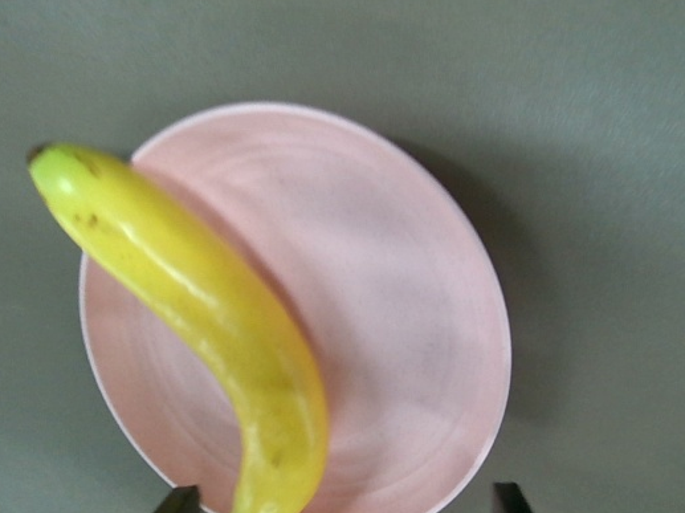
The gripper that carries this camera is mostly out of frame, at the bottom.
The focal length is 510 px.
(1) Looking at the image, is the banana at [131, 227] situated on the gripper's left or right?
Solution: left
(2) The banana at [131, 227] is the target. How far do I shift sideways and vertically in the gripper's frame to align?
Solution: left: 8.3 centimeters; up: 8.6 centimeters
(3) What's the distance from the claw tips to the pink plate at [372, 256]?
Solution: 9.9 centimeters
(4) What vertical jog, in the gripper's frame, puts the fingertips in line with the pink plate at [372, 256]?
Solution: up: 7.5 centimeters
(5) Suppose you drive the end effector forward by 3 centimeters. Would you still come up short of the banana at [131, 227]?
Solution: yes
